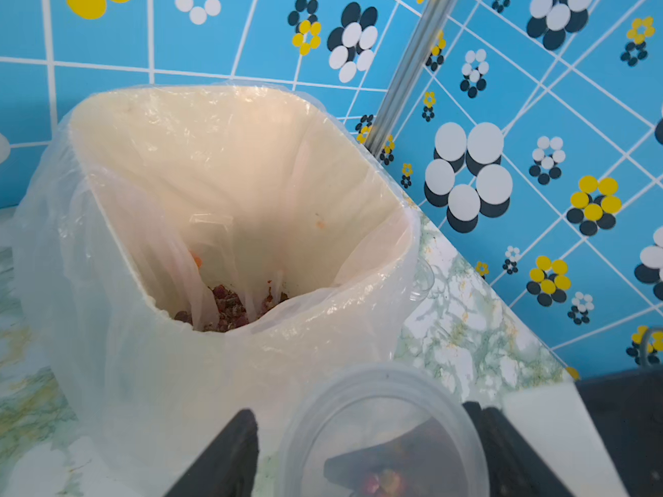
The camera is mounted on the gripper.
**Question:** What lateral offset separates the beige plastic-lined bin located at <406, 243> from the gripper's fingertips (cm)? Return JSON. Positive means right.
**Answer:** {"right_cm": 3.6}

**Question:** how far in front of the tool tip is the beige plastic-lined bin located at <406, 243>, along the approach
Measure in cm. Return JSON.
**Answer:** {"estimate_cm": 17.4}

